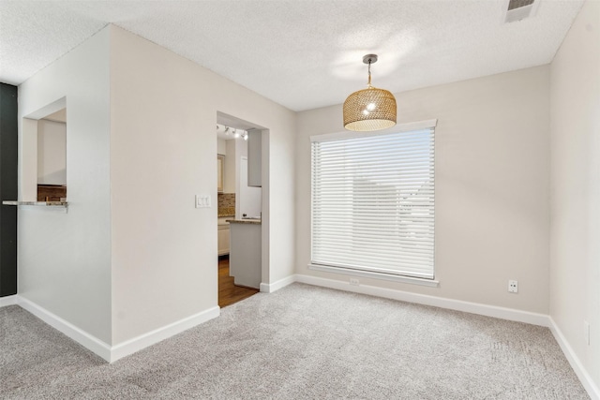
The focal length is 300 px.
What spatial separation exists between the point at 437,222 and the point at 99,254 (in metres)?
3.27

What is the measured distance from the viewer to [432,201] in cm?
347

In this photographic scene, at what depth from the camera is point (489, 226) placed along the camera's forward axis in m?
3.14

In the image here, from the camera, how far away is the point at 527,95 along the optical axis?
2969 mm

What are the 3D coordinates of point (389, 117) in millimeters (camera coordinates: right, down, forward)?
(726, -669, 2467)

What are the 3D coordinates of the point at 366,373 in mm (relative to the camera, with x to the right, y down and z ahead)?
(459, 1206, 2113)

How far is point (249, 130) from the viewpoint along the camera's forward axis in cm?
423

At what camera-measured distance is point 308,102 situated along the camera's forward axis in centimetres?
405

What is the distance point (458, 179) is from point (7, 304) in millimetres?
5189

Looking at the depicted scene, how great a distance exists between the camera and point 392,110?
97.6 inches

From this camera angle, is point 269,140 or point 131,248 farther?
point 269,140

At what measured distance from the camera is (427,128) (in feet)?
11.5

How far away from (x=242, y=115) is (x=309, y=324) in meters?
2.37

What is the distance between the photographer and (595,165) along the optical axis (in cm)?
184

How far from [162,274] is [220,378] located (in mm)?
1036

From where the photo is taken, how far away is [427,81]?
3.34 m

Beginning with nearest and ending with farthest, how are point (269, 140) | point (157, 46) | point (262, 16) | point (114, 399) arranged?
1. point (114, 399)
2. point (262, 16)
3. point (157, 46)
4. point (269, 140)

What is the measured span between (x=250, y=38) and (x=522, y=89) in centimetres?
265

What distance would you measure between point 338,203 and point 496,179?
1.83 meters

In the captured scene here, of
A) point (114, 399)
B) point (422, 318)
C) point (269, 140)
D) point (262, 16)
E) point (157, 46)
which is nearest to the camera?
point (114, 399)

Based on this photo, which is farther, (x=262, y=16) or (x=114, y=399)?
(x=262, y=16)

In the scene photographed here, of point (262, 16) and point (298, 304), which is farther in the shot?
point (298, 304)

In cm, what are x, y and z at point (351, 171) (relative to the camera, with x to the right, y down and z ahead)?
(68, -37, 404)
